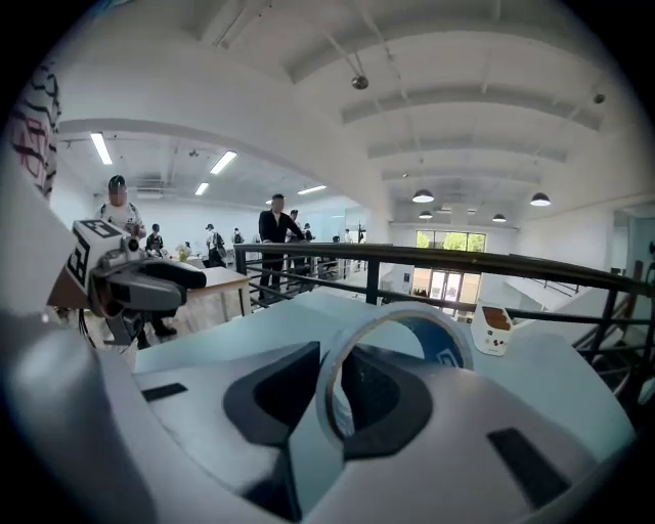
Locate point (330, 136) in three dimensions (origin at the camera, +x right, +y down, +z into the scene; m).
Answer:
(0.010, -2.603, 2.638)

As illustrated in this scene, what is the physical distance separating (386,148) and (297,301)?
15.888 ft

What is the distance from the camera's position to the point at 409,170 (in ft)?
14.152

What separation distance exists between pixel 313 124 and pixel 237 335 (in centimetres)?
328.5

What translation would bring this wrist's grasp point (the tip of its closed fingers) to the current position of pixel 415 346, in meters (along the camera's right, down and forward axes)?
(0.254, 0.186, 0.278)

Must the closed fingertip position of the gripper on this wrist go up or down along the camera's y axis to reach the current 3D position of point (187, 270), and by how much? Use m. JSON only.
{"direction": "up", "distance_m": 0.044}

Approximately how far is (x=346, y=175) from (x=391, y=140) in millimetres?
1745

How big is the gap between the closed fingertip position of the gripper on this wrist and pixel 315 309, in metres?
0.543

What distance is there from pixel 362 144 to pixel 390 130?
0.916 m

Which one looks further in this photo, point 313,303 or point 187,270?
point 313,303

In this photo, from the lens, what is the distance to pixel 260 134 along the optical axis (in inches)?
60.64

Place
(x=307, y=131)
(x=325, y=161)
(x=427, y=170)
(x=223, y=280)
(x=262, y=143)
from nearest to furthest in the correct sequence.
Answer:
(x=223, y=280) → (x=262, y=143) → (x=307, y=131) → (x=325, y=161) → (x=427, y=170)

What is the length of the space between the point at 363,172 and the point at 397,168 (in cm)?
142.0

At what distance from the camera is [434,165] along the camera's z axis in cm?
376.2

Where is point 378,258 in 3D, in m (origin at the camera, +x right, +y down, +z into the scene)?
(0.230, -0.026, 0.715)

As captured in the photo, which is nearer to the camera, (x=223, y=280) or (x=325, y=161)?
(x=223, y=280)

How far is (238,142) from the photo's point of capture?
1.369 metres

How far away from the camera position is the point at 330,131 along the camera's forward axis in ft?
8.539

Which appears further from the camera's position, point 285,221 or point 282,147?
point 285,221

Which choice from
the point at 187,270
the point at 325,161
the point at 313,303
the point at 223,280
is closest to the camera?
the point at 187,270

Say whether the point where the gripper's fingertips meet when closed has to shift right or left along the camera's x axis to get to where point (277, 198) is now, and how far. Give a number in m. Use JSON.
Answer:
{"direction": "left", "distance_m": 0.789}

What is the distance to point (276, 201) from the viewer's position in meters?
2.217

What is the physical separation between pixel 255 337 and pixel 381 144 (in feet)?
16.461

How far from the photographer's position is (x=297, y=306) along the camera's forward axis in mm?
650

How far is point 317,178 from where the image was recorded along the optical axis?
2.697m

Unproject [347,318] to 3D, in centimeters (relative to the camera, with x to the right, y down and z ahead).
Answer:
(6.7, 20.6, 56.1)

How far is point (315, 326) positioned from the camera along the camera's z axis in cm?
49.7
